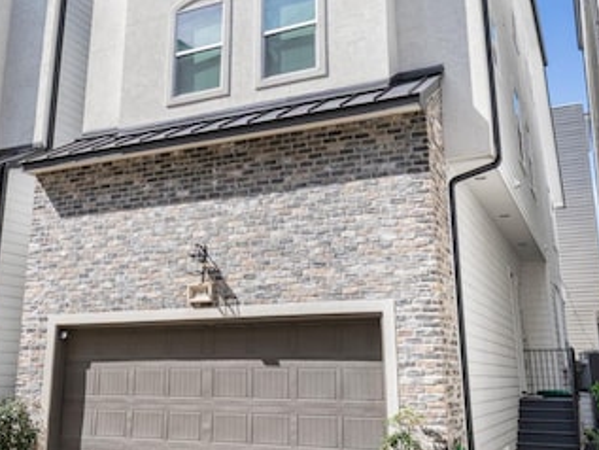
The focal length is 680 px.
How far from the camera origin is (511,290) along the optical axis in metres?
15.6

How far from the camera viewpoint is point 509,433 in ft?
41.2

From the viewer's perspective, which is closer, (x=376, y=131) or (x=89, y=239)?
(x=376, y=131)

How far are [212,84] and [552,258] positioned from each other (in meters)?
12.6

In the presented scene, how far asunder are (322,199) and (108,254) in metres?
3.56

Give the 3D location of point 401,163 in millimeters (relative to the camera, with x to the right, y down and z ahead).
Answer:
(1282, -783, 8496)

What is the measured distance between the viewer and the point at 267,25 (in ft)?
33.6

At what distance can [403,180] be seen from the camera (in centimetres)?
845

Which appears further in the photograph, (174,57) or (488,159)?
(174,57)

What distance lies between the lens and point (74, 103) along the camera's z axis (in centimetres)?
1320

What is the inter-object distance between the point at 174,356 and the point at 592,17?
365 inches

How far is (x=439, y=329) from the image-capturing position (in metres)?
8.09

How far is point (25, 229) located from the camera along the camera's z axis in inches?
488

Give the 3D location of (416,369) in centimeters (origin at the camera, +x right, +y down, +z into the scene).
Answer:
(135, 163, 807)

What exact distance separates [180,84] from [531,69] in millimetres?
11089

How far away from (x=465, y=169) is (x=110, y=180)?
5.37 m

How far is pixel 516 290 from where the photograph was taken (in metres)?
16.9

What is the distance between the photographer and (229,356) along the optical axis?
9505mm

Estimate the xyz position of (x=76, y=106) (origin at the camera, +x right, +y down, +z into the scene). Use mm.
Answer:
(-4389, -2340, 13254)

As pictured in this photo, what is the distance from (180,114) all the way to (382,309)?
4.66 meters
